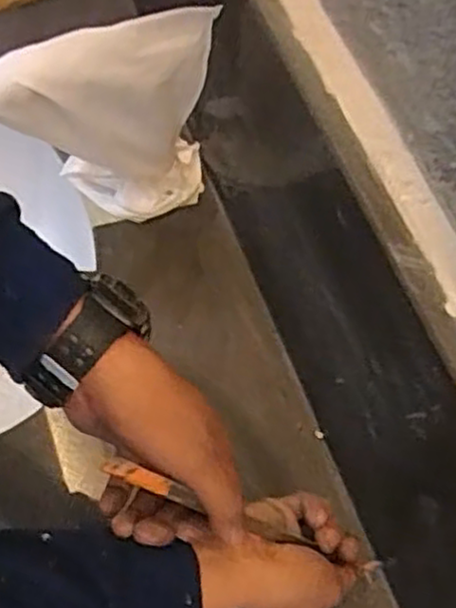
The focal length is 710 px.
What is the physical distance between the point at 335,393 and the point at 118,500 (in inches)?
8.84

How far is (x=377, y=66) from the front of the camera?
0.506 m

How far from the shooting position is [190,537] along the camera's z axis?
38.6 centimetres

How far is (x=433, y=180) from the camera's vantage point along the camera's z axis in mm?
470

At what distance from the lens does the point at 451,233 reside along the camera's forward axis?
457mm

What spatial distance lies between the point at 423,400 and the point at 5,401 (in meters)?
0.478

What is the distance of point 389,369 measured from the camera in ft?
1.577

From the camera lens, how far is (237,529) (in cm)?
36.7

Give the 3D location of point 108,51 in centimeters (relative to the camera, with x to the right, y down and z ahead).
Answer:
(-9.2, -18.5, 55.5)

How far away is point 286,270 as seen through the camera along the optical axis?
598mm

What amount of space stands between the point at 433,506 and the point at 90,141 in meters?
0.380

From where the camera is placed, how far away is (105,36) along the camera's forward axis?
1.809 ft

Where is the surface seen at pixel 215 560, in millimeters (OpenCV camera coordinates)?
(-7, 150, 405)

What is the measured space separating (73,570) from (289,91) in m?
0.468

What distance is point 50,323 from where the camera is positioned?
1.114 feet

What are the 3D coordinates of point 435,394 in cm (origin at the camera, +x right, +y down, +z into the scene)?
(11.6, 5.5, 43.3)
